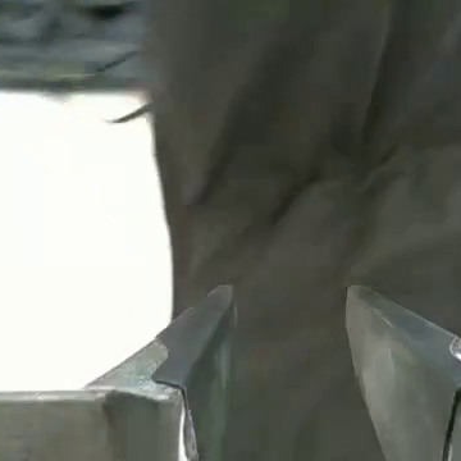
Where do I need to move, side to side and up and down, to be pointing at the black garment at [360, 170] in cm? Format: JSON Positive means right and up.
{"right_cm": 5.6, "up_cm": 0.6}
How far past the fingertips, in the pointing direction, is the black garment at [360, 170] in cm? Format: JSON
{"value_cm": 15.6}
